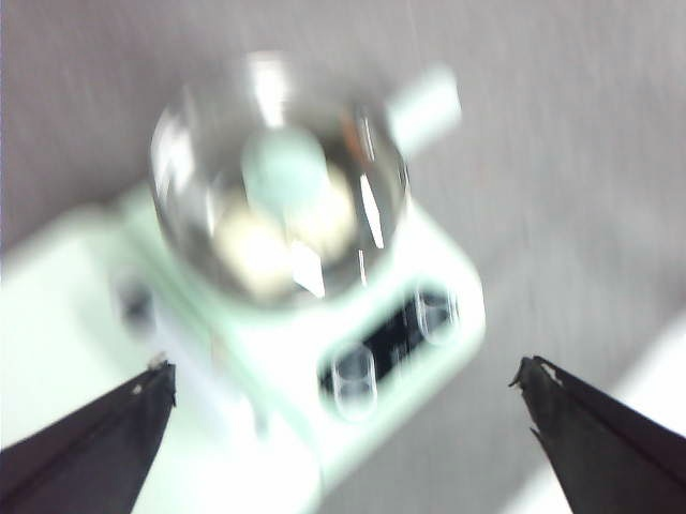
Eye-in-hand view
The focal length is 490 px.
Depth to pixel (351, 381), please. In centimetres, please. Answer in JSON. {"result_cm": 36.1}
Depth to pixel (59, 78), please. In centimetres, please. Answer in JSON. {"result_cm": 44.2}
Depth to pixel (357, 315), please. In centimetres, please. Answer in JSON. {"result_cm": 37.7}
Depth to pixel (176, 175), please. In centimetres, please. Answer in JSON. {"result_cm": 30.1}
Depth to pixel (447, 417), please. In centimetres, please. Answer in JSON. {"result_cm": 42.7}
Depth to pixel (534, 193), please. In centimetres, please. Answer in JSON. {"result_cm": 48.4}
